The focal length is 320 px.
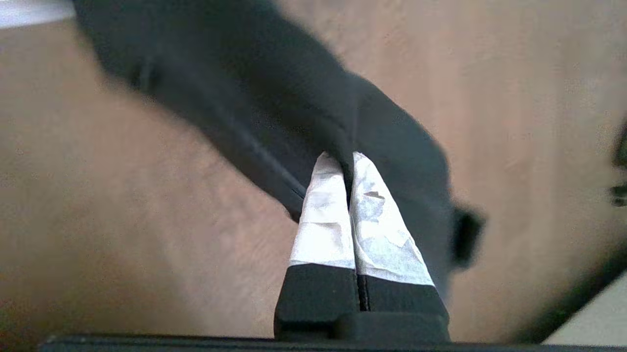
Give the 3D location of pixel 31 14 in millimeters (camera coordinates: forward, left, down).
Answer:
(383, 348, -200)

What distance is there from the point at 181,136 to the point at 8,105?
8.46 inches

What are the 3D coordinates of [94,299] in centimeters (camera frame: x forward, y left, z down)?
(49.7, 35.3, 19.6)

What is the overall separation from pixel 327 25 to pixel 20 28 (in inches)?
17.62

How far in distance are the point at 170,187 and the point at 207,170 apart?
2.56 inches

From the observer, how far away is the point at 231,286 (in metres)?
0.60

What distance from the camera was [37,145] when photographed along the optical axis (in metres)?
0.43

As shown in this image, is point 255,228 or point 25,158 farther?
point 255,228

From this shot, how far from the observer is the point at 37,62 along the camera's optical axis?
416 millimetres

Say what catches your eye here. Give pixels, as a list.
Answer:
- black bag [254,88]

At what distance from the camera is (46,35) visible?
413 mm

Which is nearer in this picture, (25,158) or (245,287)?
(25,158)

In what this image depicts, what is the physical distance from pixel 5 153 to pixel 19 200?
0.07m

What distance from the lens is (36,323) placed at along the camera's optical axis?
1.541ft

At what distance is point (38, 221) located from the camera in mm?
449

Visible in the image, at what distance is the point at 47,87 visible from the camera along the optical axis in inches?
16.77

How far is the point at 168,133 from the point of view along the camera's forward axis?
50.2cm
